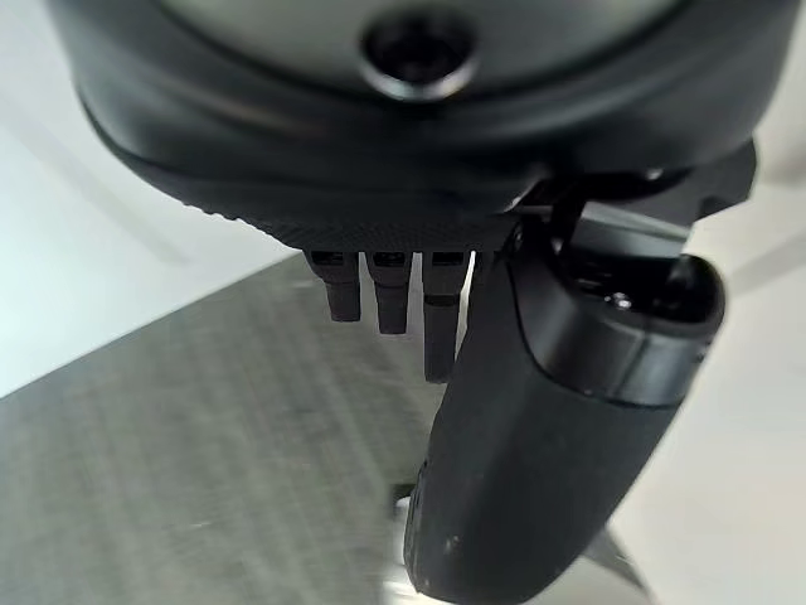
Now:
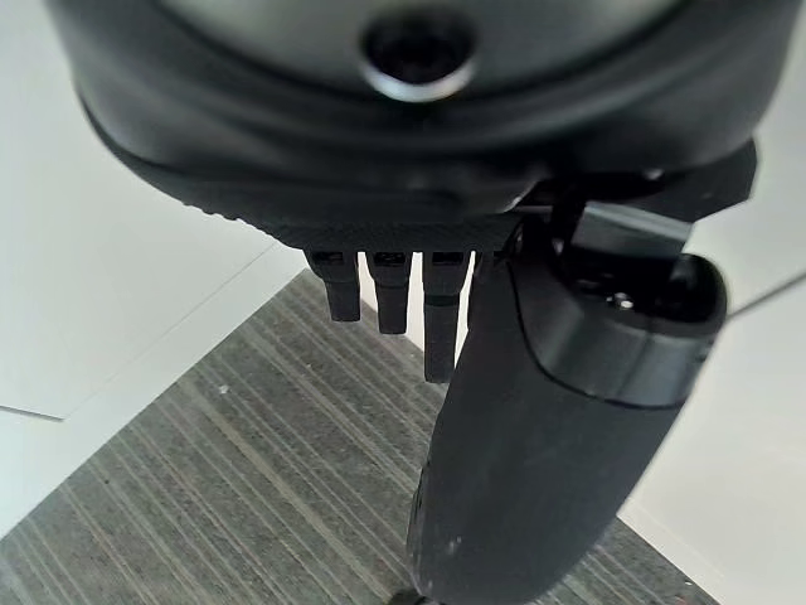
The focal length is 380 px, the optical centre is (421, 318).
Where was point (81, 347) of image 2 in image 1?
[176, 211]
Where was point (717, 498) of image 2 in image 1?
[649, 488]
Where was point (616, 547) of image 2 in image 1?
hidden
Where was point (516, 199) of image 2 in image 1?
on the gripper
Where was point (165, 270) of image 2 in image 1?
hidden
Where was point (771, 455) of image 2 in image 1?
[694, 452]
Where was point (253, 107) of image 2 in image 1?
on the gripper
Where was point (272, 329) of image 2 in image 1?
hidden
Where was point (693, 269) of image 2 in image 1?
on the gripper
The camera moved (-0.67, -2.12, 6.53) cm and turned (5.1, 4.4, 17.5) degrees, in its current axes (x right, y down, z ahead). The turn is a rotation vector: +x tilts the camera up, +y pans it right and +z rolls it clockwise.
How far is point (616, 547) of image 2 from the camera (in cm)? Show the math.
In image 1: hidden, so can't triangulate
Depth ≈ 49.4 cm
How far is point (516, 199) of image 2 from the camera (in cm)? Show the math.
In image 1: it moves with the camera, so can't triangulate
Depth ≈ 6.2 cm
